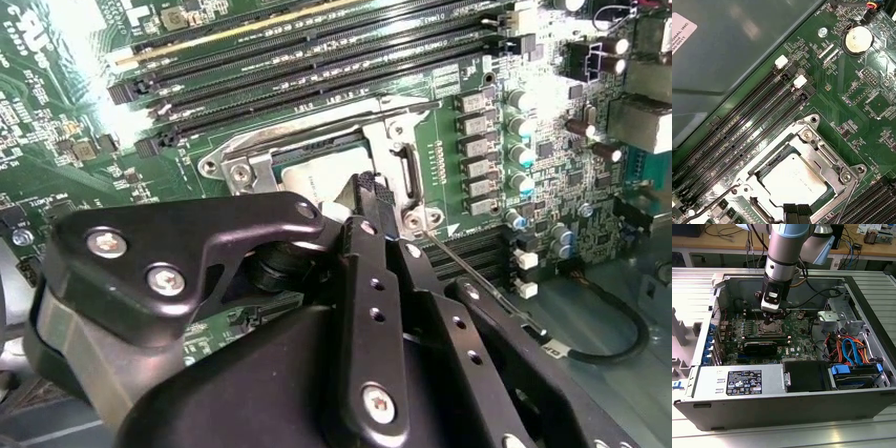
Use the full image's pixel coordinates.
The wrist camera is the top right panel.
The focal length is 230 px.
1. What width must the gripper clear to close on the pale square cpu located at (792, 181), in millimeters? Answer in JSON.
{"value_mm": 42}
